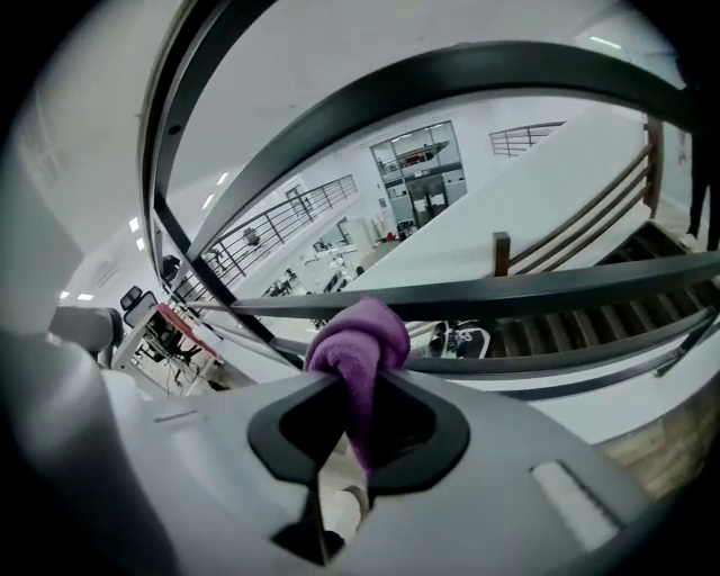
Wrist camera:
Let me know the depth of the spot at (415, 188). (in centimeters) 676.6 centimeters.
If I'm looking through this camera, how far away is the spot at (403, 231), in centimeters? 794.2 centimeters.
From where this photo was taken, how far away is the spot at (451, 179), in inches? 236.7 inches.
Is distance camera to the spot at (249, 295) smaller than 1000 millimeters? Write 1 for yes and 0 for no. 0
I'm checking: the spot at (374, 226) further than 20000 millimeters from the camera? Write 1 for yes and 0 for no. 0
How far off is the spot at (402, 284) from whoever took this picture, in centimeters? 210.3 centimeters.
